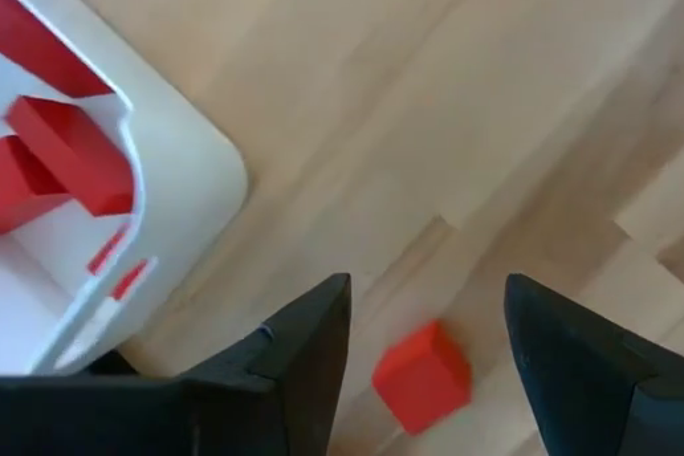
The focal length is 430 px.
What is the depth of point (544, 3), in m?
0.176
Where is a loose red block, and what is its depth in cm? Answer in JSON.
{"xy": [422, 375], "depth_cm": 17.5}
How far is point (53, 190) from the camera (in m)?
0.200
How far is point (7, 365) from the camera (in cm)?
20.8
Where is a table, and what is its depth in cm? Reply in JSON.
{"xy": [565, 138], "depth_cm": 18.1}
